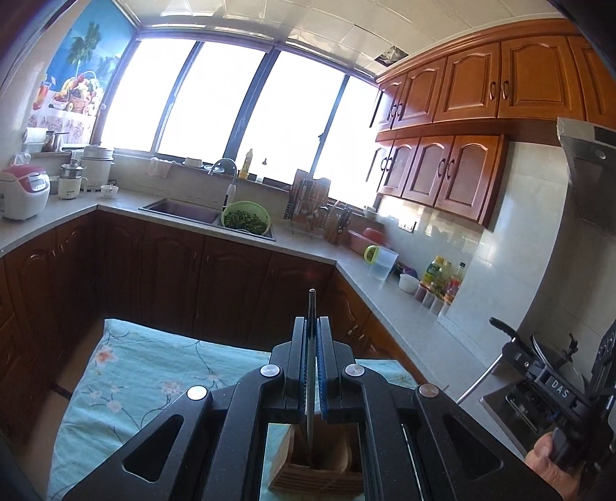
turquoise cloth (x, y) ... (154, 370)
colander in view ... Yes.
